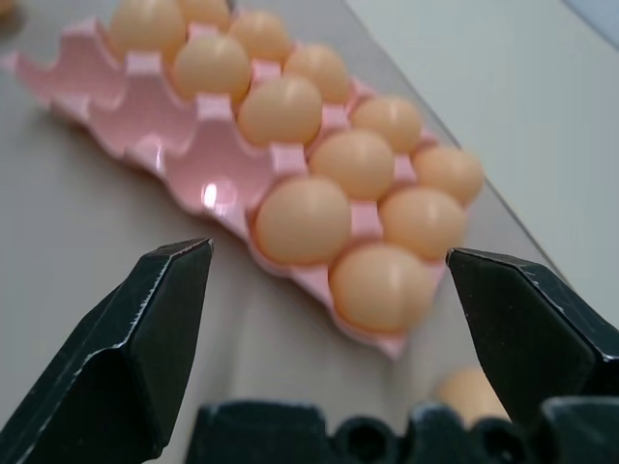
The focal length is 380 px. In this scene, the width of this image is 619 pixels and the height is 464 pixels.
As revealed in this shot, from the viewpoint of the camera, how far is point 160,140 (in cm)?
20.1

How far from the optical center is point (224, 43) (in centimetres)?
19.5

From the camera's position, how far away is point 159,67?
19.4 cm

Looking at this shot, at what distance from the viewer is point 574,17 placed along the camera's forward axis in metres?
0.510

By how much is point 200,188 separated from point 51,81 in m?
0.099

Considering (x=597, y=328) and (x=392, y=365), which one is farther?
(x=392, y=365)

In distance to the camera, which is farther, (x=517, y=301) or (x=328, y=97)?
(x=328, y=97)

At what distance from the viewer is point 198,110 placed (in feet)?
0.605

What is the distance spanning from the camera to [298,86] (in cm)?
19.2

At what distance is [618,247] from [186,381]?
317mm

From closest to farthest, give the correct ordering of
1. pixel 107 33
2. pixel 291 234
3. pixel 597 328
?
pixel 597 328, pixel 291 234, pixel 107 33

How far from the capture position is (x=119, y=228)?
17.5 centimetres

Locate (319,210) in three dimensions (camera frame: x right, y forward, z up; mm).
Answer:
(6, 158, 8)

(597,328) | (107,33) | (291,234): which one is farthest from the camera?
(107,33)

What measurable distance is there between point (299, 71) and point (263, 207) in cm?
9.4

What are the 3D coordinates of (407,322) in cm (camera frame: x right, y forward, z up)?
(4.2, 15.8, -3.8)

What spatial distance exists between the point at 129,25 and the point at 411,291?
0.196 m

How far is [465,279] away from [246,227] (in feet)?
0.307

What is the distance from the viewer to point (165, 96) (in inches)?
7.71

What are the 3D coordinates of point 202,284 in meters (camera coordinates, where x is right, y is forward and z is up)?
(-0.025, 0.093, -0.013)

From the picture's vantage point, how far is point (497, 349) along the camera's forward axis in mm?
80

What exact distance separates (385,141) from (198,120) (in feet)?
0.325
